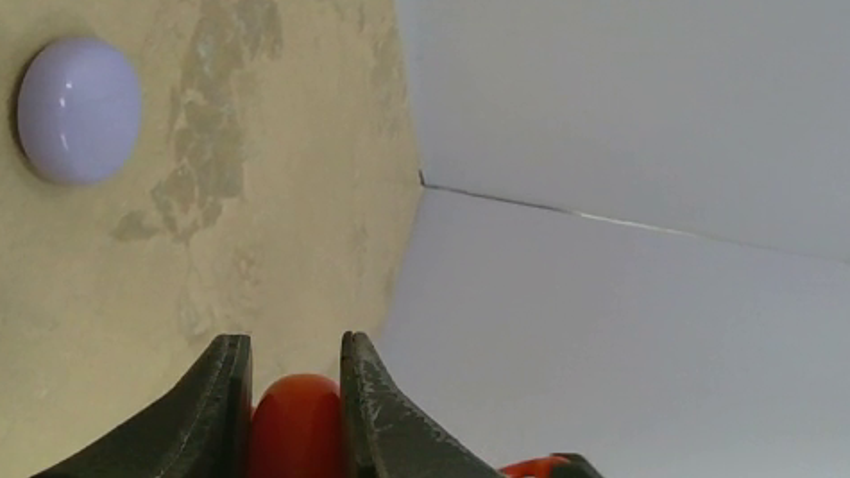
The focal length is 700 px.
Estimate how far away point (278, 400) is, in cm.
14.1
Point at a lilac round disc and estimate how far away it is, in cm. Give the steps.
Position in the image: (79, 99)
Endpoints: (79, 38), (79, 183)
Span in pixels = 183 − 38 = 145 px
Physical span ≈ 4.7 cm
Depth = focal length × physical span / span in pixels = 700 × 4.7 / 145 = 22.7 cm
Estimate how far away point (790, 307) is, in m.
0.810
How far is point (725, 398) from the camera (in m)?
0.778
